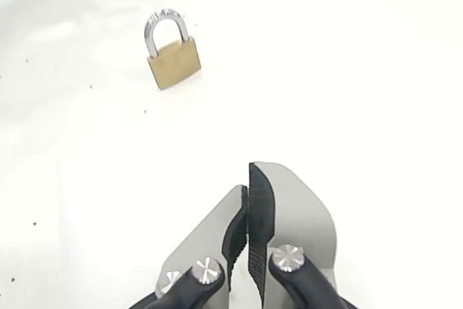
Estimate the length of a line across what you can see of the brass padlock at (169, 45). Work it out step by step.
Real size ≈ 4.0 cm
Endpoints: (149, 54), (192, 37)
Apparent size = sqrt((192 - 149)^2 + (54 - 37)^2) = 46 px
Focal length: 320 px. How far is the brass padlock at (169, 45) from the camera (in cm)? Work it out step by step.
Distance = focal length * real size / apparent size = 320 * 4.0 / 46 = 27.8 cm
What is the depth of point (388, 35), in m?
0.29
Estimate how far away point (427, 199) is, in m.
0.20
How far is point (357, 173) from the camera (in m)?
0.22
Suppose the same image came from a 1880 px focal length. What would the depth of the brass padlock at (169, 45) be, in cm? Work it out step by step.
Distance = focal length * real size / apparent size = 1880 * 4.0 / 46 = 163.5 cm
